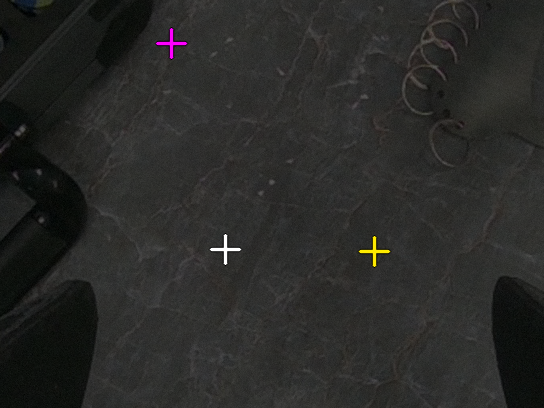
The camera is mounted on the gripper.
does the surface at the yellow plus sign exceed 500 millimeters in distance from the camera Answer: Nope
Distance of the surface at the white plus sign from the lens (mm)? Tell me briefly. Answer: Roughly 332 millimeters.
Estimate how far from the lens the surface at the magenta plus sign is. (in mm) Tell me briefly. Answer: Close to 356 millimeters.
